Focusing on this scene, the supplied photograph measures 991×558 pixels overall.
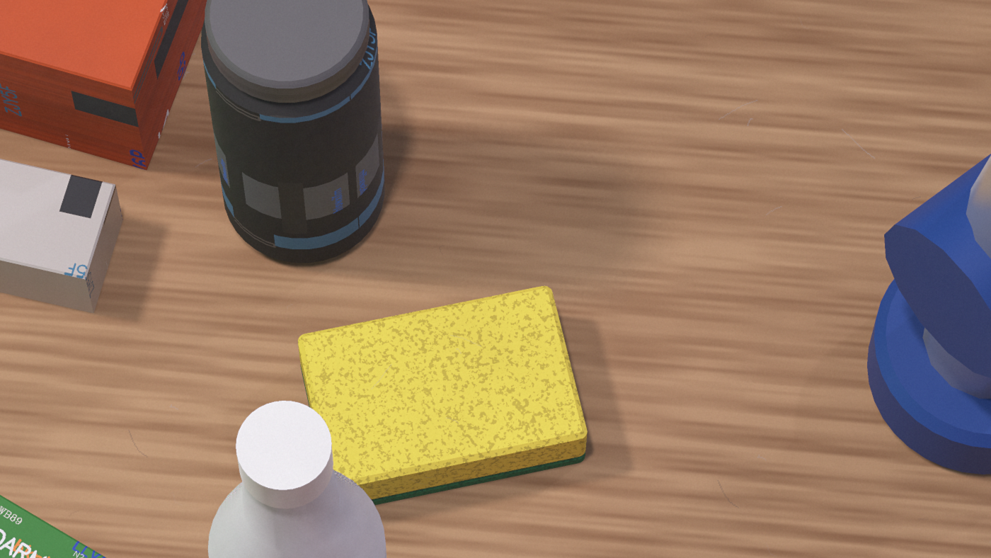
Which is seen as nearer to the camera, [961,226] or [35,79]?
[961,226]

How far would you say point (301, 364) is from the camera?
138.2 cm

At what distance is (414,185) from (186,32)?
4.28 inches

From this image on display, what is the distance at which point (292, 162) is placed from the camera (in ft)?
4.346

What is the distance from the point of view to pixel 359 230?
1401 mm

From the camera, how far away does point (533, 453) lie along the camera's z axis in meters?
1.358

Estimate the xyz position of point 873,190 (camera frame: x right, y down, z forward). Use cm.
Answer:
(15.0, -3.5, 142.7)

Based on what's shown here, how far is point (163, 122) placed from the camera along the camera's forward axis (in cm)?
143.4

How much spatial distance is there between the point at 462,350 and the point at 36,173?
7.05 inches

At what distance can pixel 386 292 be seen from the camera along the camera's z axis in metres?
1.408

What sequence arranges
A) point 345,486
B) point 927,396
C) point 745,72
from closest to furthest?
point 345,486, point 927,396, point 745,72

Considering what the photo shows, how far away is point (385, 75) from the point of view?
144.7cm

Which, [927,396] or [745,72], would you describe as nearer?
[927,396]

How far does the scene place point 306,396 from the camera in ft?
4.560

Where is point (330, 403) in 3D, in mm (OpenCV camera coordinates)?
(-62, 47, 1359)

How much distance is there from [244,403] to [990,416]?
0.284 meters

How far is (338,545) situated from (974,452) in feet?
0.944
